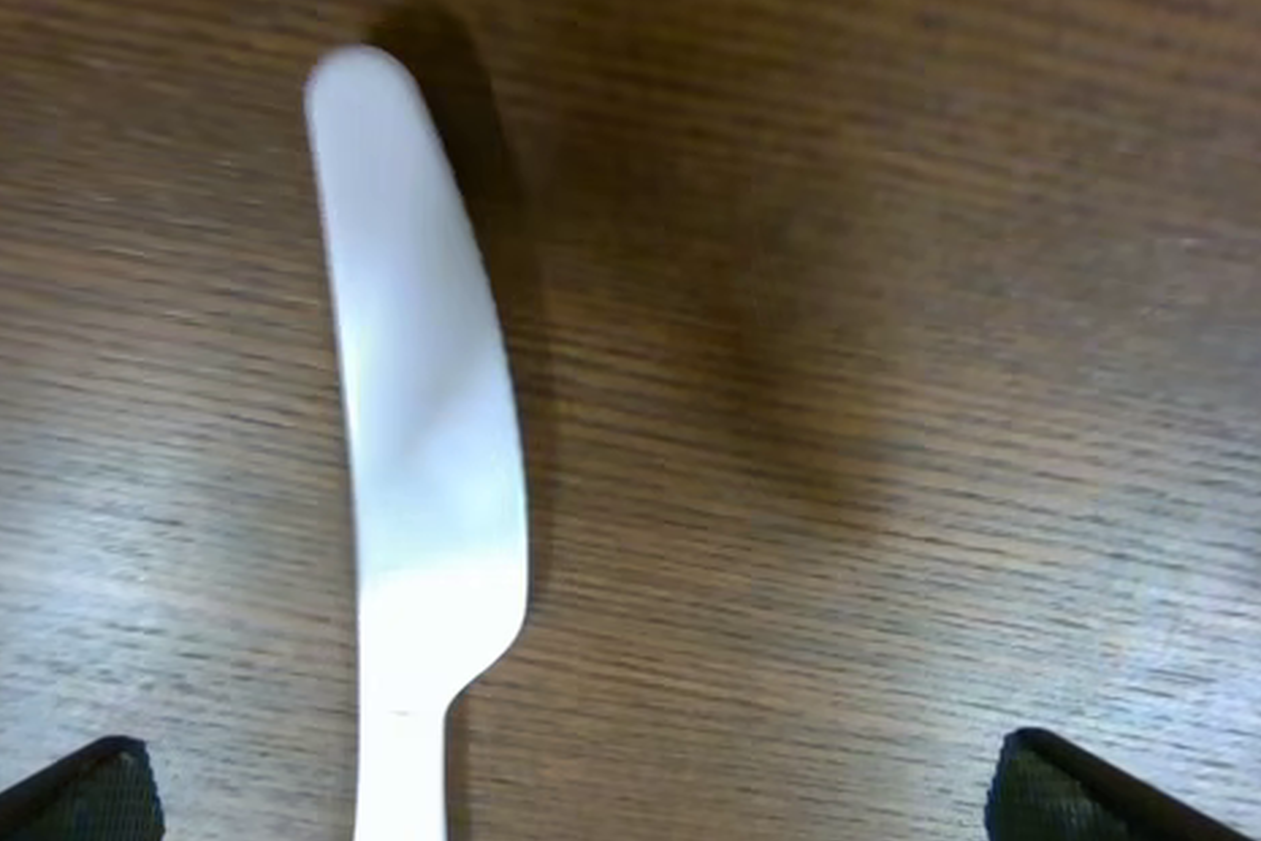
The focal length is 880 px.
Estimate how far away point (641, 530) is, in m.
0.11
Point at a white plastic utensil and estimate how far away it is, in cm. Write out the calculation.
Pixel: (435, 454)
Endpoints: (353, 502), (524, 495)
Apparent span = √((524 - 353)² + (502 - 495)²) = 171 px
Real span ≈ 2.2 cm
Distance from the camera = focal length · real span / apparent span = 880 · 2.2 / 171 = 11.3 cm
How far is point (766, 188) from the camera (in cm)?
9.3
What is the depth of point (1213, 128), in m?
0.09
